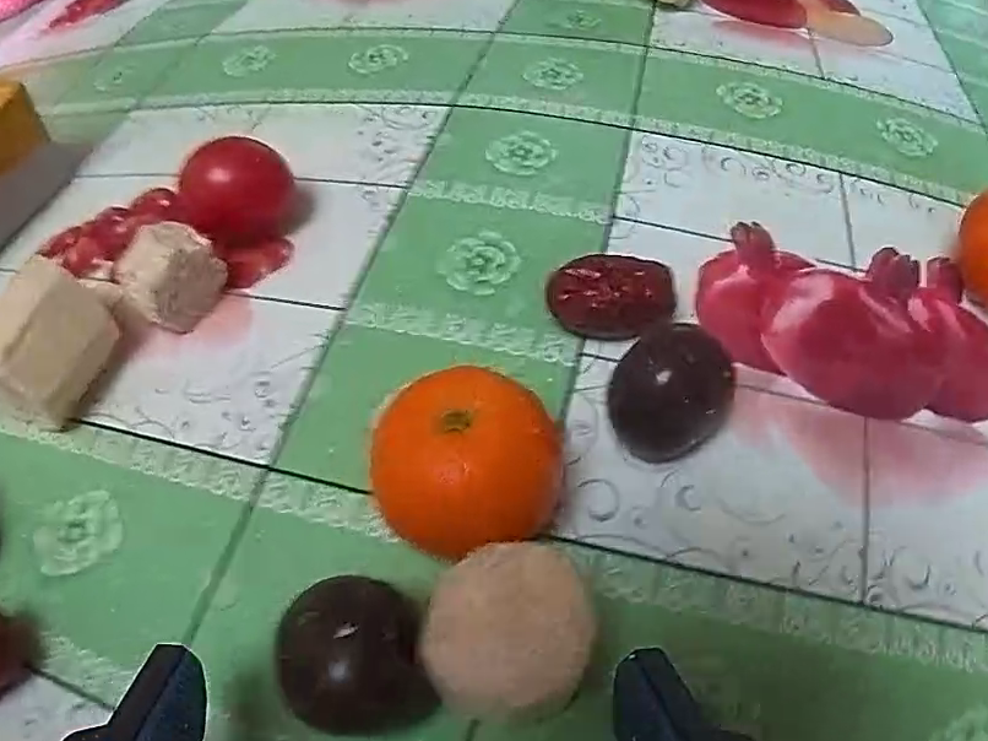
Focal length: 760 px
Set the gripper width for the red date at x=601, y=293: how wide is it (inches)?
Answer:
0.7 inches
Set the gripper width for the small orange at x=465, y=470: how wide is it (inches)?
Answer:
1.3 inches
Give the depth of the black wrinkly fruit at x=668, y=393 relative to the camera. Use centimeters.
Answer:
13.4 centimeters
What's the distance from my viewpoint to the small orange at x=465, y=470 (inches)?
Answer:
4.9 inches
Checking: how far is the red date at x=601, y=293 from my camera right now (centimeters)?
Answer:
15.7 centimeters
